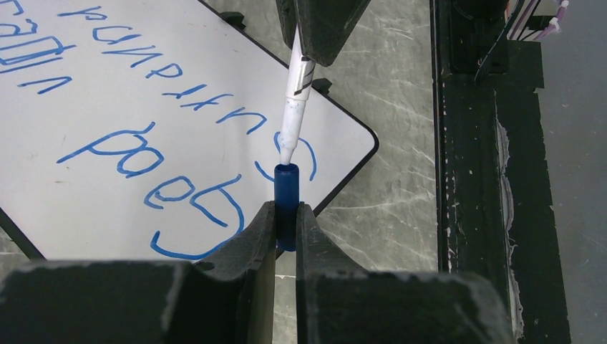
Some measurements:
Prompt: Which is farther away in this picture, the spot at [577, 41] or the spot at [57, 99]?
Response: spot at [577, 41]

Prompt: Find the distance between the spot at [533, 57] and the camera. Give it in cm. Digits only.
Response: 38.7

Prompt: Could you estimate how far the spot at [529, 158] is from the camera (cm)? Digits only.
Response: 35.6

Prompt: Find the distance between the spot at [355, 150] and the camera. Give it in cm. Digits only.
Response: 32.2

